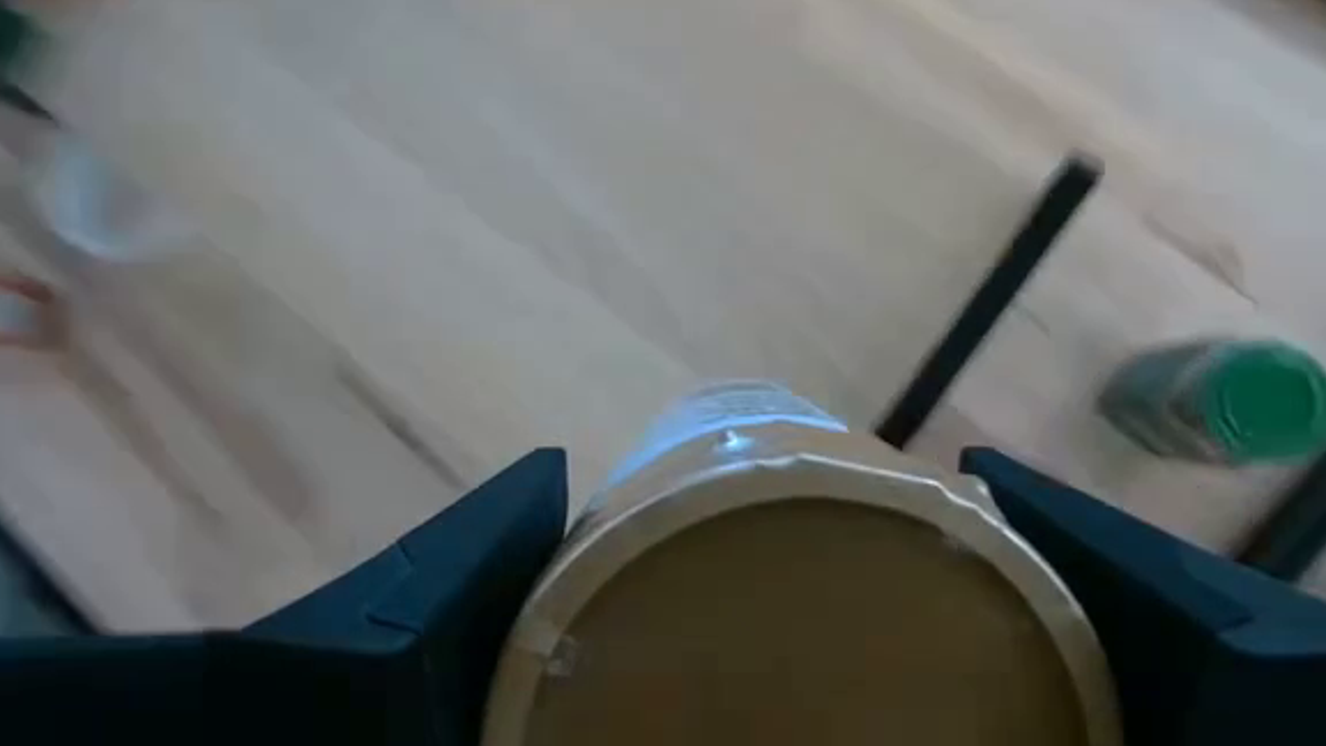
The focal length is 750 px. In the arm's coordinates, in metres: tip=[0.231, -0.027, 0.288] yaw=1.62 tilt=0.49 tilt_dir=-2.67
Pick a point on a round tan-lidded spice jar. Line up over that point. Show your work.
Round tan-lidded spice jar: at (802, 613)
Where the gripper would land: (768, 481)
Offset right in the picture ≈ 0.009 m
Offset up in the picture ≈ -0.008 m
Picture right, in the arm's axes = (cos(yaw), sin(yaw)) = (cos(1.62), sin(1.62)) = (-0.049, 0.999)
Picture up, in the arm's axes = (-sin(yaw), cos(yaw)) = (-0.999, -0.049)
Move = offset right × picture right + offset up × picture up = 0.009 × (-0.049, 0.999) + (-0.008) × (-0.999, -0.049) = (0.008, 0.009) m
Goal = tip + move = (0.231, -0.027) + (0.008, 0.009) = (0.239, -0.018) m
Length of the move = √(0.008² + 0.009²) = 0.012 m
Already lined up (within 0.02 m)? 0.012 < 0.02, so yes
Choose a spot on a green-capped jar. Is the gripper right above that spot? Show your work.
Green-capped jar: at (1223, 404)
Where the gripper would land: (768, 481)
Offset right in the picture ≈ 0.145 m
Offset up in the picture ≈ 0.015 m
Picture right, in the arm's axes = (cos(yaw), sin(yaw)) = (cos(1.62), sin(1.62)) = (-0.049, 0.999)
Picture up, in the arm's axes = (-sin(yaw), cos(yaw)) = (-0.999, -0.049)
Move = offset right × picture right + offset up × picture up = 0.145 × (-0.049, 0.999) + 0.015 × (-0.999, -0.049) = (-0.022, 0.144) m
Goal = tip + move = (0.231, -0.027) + (-0.022, 0.144) = (0.209, 0.117) m
Length of the move = √((-0.022)² + 0.144²) = 0.146 m
Lined up (within 0.02 m)? 0.146 ≥ 0.02, so no
